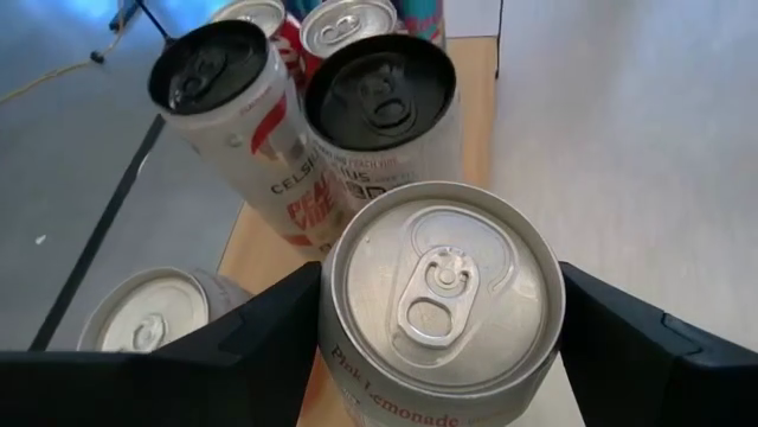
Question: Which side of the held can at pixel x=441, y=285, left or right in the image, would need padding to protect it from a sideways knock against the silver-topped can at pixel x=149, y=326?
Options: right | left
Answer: left

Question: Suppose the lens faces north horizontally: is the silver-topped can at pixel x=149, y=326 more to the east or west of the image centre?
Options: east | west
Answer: west

